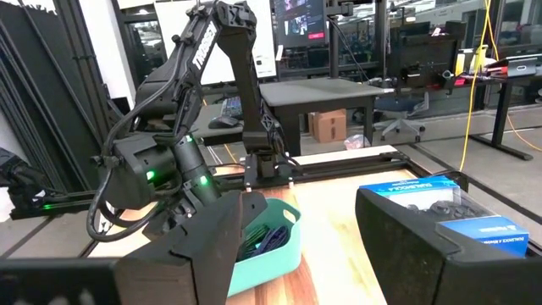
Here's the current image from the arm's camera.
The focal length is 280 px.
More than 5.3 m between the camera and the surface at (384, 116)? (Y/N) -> N
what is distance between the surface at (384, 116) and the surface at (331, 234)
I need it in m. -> roughly 3.33 m
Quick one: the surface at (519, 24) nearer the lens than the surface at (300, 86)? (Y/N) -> N
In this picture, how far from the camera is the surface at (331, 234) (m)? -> roughly 0.49 m
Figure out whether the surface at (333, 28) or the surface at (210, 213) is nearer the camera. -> the surface at (210, 213)
